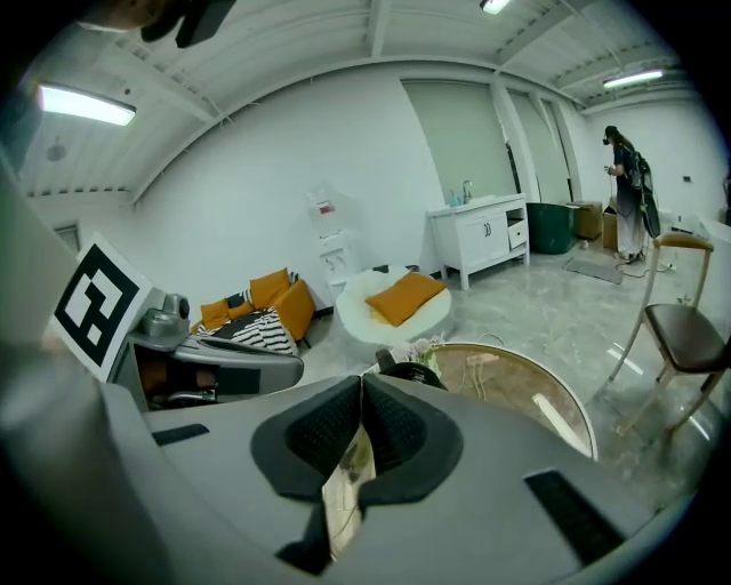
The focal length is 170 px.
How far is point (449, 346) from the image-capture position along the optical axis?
43.4cm

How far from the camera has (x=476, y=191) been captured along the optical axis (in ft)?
5.697

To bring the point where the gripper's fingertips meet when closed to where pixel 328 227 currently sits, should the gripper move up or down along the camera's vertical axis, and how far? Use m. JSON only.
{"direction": "up", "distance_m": 0.584}

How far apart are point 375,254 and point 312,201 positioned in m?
0.801

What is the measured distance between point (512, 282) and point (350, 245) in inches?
61.33

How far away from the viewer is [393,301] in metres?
1.241

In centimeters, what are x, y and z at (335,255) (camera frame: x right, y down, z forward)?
(-25.2, -27.9, 145.7)

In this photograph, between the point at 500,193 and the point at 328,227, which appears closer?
the point at 328,227

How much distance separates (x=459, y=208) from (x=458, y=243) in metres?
0.302

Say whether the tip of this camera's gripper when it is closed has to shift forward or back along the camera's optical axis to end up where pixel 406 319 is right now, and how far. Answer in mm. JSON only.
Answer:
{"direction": "forward", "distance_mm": 995}

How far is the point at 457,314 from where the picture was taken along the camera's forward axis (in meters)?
1.239

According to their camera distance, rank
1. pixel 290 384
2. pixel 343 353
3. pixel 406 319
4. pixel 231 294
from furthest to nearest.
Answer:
pixel 231 294 > pixel 343 353 > pixel 406 319 > pixel 290 384

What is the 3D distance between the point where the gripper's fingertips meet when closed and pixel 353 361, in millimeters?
1178

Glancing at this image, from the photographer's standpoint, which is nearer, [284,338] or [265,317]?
[284,338]

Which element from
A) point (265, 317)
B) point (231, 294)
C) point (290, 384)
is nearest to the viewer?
point (290, 384)

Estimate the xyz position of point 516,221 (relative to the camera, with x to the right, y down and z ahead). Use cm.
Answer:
(157.3, -68.9, 137.4)

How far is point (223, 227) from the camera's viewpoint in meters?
1.568

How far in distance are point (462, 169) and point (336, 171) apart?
57.35 inches

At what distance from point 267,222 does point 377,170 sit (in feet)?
4.056

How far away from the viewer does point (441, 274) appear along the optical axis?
186.5 cm

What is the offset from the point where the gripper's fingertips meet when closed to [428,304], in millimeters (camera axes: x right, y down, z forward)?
(452, 63, 1043)

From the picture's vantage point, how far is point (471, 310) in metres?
1.227

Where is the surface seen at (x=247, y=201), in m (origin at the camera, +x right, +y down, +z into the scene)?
(-1.242, -0.913, 1.512)

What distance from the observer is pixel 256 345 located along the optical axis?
4.353 ft

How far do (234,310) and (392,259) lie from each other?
1887 mm

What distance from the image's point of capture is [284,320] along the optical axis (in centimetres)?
130.5

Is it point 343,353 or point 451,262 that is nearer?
point 343,353
